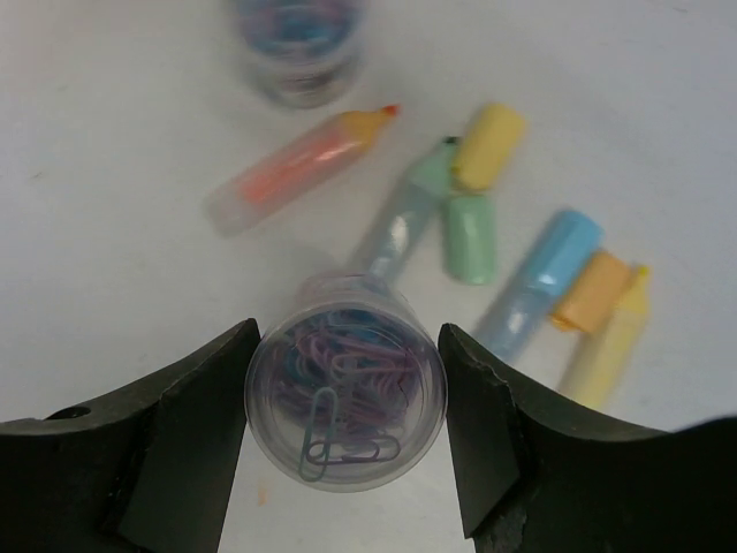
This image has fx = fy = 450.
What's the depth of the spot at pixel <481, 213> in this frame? 22.2 cm
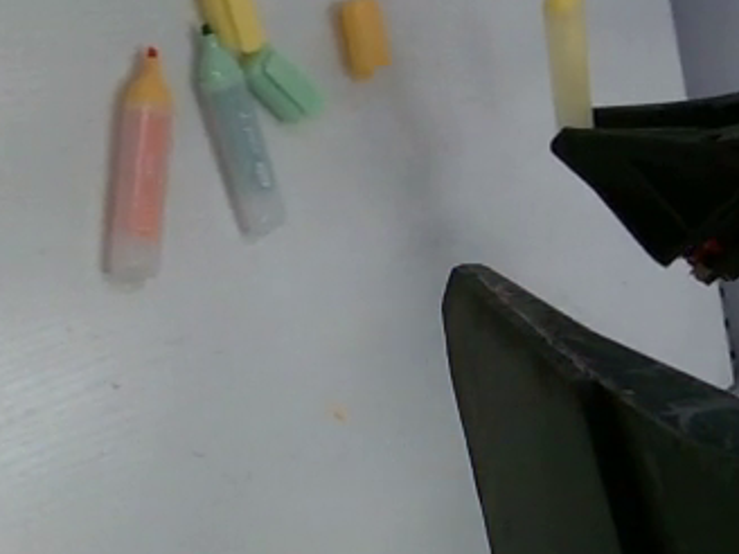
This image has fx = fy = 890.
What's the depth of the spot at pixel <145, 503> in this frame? 39.2 cm
